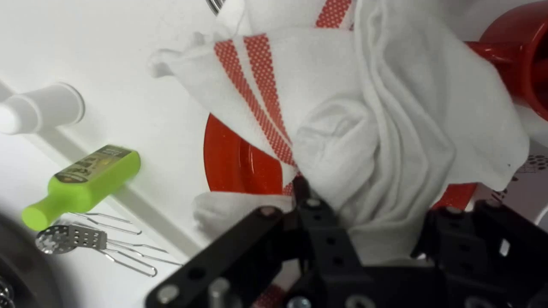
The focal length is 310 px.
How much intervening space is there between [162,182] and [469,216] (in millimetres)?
308

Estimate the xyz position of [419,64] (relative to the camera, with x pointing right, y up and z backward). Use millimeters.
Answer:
(64, 39, -137)

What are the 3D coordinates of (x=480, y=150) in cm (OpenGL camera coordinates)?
(9.5, 0.2, -14.5)

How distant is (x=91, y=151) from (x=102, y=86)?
0.080 m

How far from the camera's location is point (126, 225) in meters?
0.391

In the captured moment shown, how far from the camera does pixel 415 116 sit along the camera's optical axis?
0.132 metres

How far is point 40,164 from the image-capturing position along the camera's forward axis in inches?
14.80

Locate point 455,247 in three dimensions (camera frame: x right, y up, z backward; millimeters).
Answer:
(54, -27, -93)

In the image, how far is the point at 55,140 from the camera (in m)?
0.333

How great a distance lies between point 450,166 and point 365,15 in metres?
0.075

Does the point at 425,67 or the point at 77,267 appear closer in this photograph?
the point at 425,67

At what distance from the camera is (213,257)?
0.095 metres

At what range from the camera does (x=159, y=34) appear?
29.2cm

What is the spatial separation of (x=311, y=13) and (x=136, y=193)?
0.301 metres

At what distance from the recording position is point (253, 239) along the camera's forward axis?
0.338 ft

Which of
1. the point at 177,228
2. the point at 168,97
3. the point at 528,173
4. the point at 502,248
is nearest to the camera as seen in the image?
the point at 502,248

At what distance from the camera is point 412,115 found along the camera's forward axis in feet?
0.436

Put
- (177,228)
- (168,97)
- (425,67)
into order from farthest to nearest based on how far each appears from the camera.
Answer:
1. (177,228)
2. (168,97)
3. (425,67)

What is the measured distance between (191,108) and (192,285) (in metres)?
0.251

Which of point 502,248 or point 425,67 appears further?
point 425,67

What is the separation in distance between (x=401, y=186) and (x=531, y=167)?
0.190 metres

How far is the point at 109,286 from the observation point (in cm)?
43.8

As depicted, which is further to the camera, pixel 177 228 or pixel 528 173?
pixel 177 228
